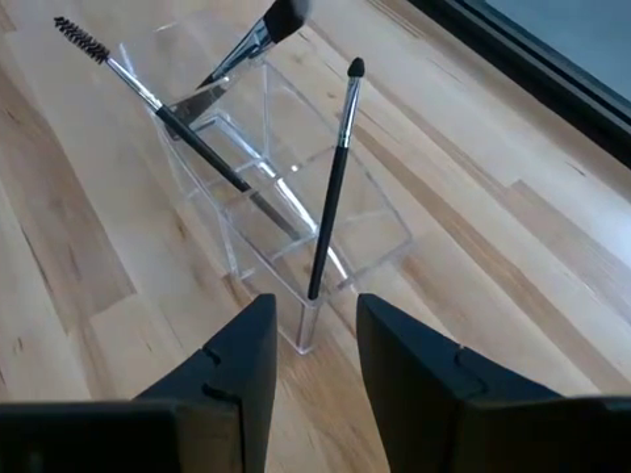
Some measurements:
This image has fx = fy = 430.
Give me the range from the camera to the surface at 510,390.
Options: 2.5 in | 1.2 in | 5.3 in | 0.5 in
2.5 in
Find the distance between the surface at 134,272 and the camera.
Options: 18.1 in | 9.6 in | 2.7 in | 5.1 in
9.6 in
The surface at 586,243 farther than the surface at 283,335 by?
Options: 1.7 in | 0.9 in
1.7 in
need distance the surface at 134,272 to the surface at 563,313
Options: 9.8 in | 15.7 in | 25.3 in | 40.7 in
9.8 in
Estimate the distance between the camera and the surface at 619,141.
Options: 5.7 in | 25.8 in | 54.8 in | 12.1 in
12.1 in
